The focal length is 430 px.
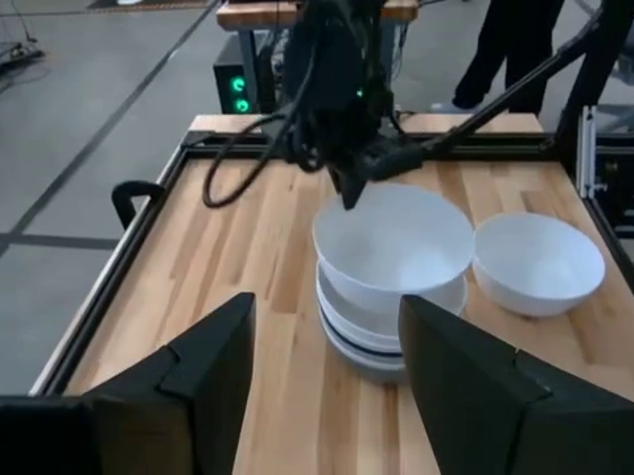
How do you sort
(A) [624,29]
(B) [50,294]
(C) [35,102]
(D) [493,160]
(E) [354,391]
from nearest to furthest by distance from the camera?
1. (E) [354,391]
2. (A) [624,29]
3. (D) [493,160]
4. (B) [50,294]
5. (C) [35,102]

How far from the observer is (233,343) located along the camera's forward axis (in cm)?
7.9

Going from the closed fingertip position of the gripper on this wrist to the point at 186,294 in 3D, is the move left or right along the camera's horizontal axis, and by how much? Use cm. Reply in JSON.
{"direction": "left", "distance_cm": 19.1}

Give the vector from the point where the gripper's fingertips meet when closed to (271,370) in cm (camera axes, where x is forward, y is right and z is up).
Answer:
(40.4, -6.0, -14.0)

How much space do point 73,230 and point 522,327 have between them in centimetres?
198.8

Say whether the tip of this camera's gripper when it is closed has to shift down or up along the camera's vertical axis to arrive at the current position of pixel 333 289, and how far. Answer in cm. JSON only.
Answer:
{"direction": "down", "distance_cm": 3.1}

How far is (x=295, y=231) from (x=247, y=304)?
1.953 ft

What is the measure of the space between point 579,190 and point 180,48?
11.395 ft

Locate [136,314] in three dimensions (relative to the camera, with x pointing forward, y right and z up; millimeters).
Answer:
(578, -250, -107)

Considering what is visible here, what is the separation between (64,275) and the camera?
1742 mm

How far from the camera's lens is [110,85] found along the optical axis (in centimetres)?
303.4

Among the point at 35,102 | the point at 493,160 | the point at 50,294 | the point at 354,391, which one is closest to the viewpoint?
the point at 354,391

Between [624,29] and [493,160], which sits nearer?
[624,29]

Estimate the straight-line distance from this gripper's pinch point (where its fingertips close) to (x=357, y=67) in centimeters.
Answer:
27.4

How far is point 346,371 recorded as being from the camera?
510mm

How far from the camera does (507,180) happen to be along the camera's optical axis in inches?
30.26

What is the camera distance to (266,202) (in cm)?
74.9

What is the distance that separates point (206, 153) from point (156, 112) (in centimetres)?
212.7

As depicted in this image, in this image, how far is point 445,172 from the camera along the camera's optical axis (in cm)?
79.2

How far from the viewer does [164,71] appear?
313.9cm

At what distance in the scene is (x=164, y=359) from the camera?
6.9 centimetres

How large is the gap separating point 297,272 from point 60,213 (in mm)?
1886

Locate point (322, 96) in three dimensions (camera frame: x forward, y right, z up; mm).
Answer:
(358, 4, 117)

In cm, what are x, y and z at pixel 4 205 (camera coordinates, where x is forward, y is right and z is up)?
(209.4, -160.0, 16.6)

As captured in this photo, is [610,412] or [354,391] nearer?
[610,412]

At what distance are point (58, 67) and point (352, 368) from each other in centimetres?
379.1
